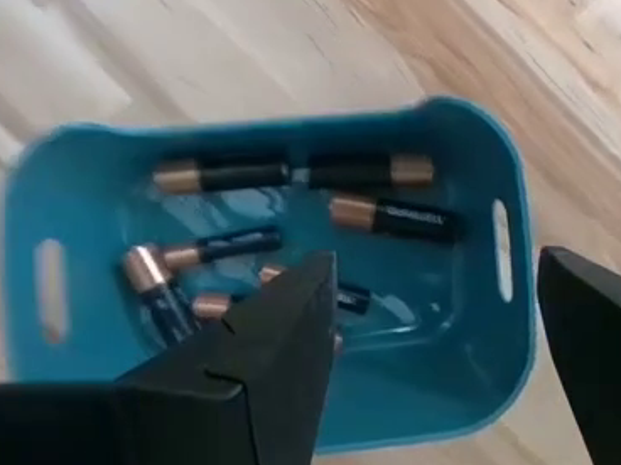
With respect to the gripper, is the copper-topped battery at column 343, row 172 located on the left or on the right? left
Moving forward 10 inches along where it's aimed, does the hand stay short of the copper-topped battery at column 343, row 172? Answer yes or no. no
